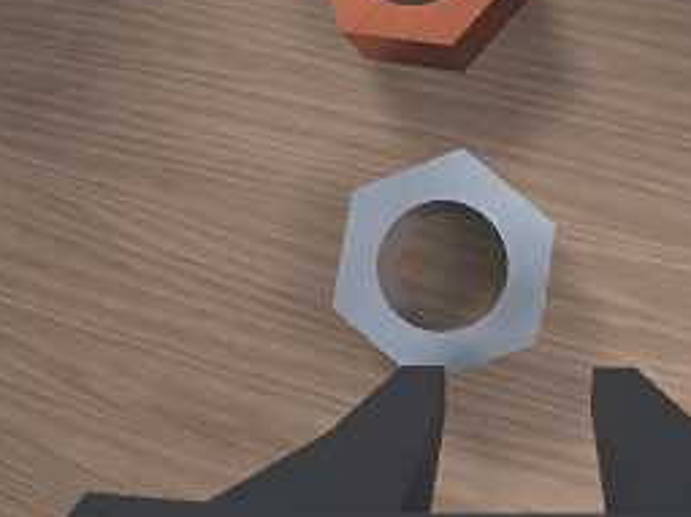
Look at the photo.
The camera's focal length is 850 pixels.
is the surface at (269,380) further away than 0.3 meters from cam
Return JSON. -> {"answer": false}
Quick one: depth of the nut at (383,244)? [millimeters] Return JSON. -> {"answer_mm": 161}
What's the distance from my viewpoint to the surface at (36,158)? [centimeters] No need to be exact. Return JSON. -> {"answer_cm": 20}
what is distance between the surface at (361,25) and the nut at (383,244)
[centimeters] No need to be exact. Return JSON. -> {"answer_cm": 4}
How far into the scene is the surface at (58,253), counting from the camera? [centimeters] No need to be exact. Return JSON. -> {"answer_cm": 20}
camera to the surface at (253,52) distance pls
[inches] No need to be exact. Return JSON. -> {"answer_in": 7}
